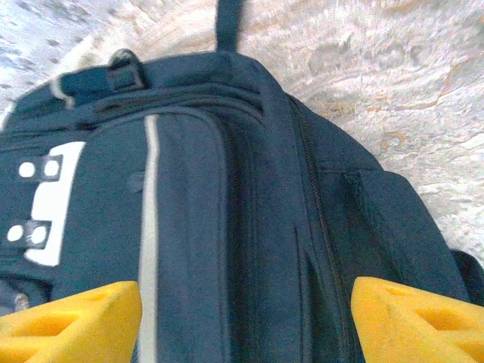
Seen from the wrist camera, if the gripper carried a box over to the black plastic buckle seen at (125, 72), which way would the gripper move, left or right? left
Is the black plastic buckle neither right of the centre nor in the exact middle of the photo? yes
